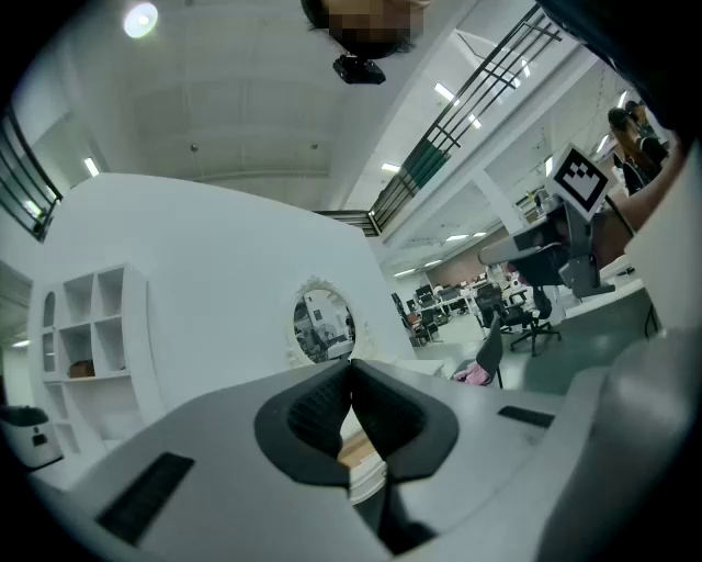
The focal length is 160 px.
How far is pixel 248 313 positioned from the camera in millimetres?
1112

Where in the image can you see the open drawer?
(359, 449)

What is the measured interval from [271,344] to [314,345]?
0.318 metres

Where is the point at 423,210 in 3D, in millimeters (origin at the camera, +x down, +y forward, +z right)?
(-1282, 2755, 1356)

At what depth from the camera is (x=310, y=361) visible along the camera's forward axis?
3.762ft

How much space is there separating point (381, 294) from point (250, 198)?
1.610 meters

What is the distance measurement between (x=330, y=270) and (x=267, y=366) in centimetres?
92.9

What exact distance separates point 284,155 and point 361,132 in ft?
5.396

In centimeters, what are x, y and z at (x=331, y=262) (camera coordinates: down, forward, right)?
(-15.8, 150.5, -16.6)

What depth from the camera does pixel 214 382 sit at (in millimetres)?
866

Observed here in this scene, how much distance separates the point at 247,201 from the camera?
53.93 inches

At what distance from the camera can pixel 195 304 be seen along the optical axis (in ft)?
3.169

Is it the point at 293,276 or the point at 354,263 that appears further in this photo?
the point at 354,263

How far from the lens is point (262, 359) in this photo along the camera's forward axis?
105.0cm

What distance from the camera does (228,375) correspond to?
36.33 inches

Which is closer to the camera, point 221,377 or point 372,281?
point 221,377

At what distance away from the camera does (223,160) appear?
2394 mm
